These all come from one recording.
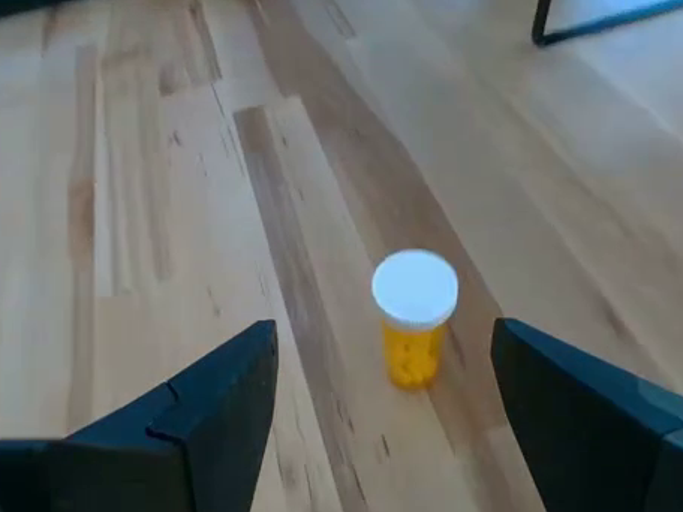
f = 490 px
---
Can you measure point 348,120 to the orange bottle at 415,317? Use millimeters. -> about 180 millimetres
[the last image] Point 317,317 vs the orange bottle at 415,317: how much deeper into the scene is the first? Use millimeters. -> about 72 millimetres
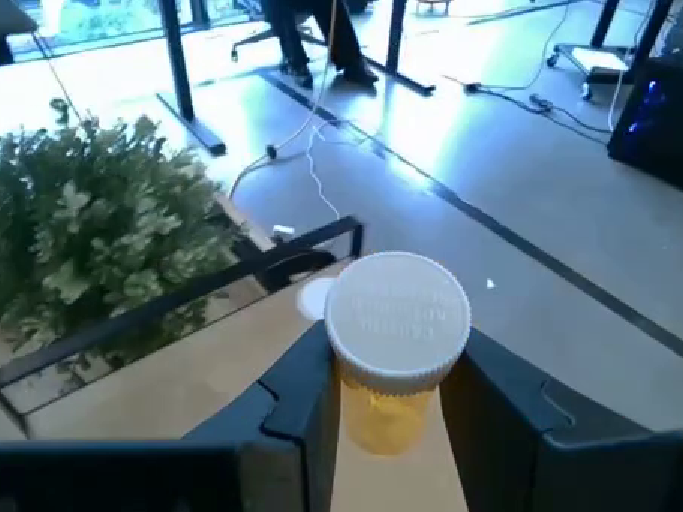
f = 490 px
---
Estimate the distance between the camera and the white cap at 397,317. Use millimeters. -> about 84 millimetres
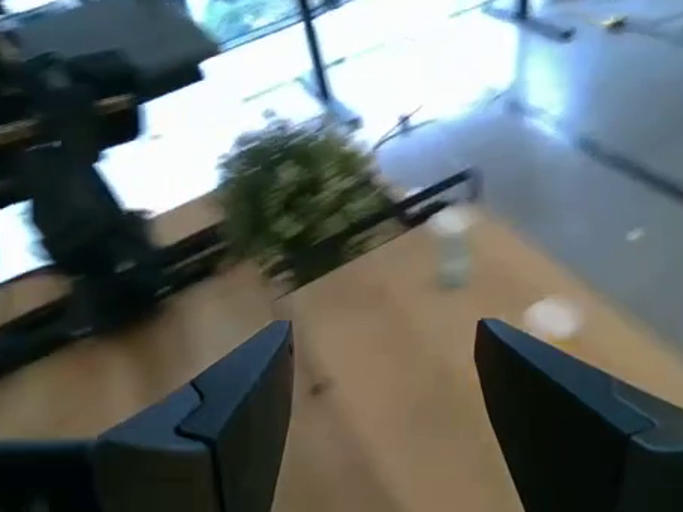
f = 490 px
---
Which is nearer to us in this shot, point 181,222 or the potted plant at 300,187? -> the potted plant at 300,187
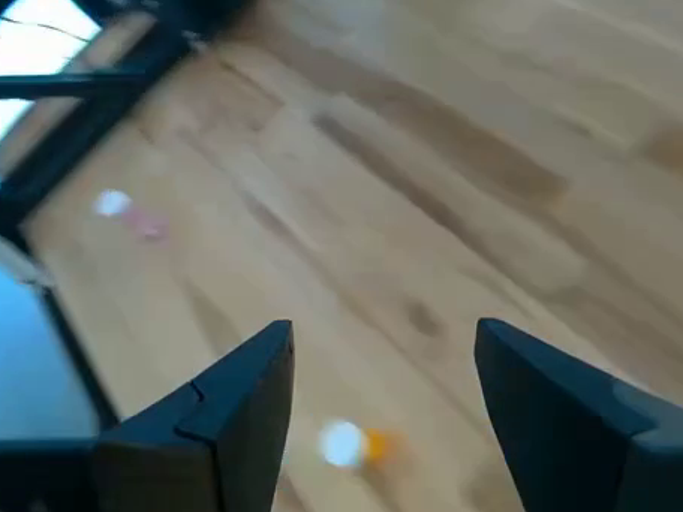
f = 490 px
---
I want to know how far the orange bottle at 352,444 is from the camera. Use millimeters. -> about 299 millimetres
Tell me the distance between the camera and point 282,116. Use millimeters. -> about 491 millimetres
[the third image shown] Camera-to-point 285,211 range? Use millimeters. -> about 446 millimetres
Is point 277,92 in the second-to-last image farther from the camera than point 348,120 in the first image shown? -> yep
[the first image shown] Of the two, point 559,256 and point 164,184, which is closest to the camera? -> point 559,256
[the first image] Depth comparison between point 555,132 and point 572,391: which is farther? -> point 555,132
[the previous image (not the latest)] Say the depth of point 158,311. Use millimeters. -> about 618 millimetres
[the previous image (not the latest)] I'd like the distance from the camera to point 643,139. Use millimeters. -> about 1989 millimetres
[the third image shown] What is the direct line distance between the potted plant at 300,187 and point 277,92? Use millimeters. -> about 2567 millimetres
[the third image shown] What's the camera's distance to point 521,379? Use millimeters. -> about 84 millimetres
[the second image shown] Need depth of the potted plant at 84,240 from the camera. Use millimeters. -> about 285 millimetres
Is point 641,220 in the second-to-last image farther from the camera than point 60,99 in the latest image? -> yep
